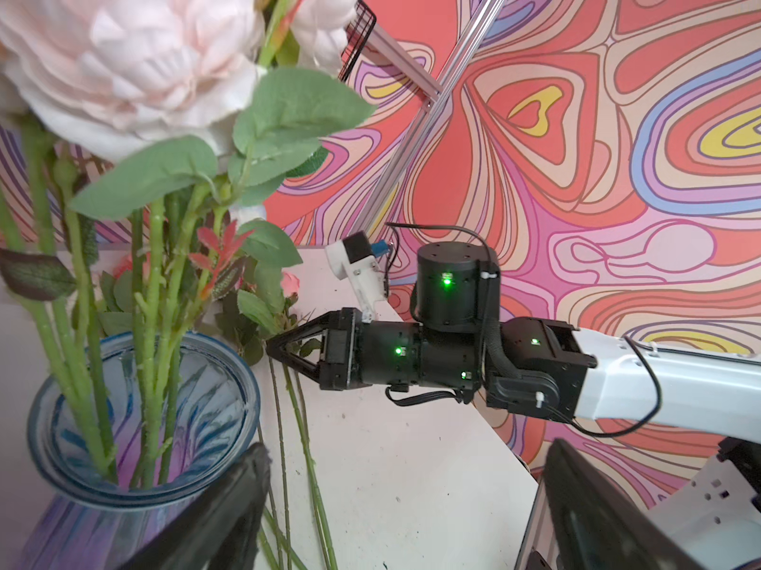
1. If x increases rightward in the image, is the image x of the white flower @ (314, 20) minus the image x of the vase positive or negative? Return JSON.
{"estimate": "positive"}
2. If this photo were mirrored horizontally, which would appear on the left, the white flower @ (314, 20) or the vase? Return JSON.
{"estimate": "the white flower"}
3. Is it true that the white flower @ (314, 20) is closer to the camera than the vase? Return JSON.
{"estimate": "yes"}
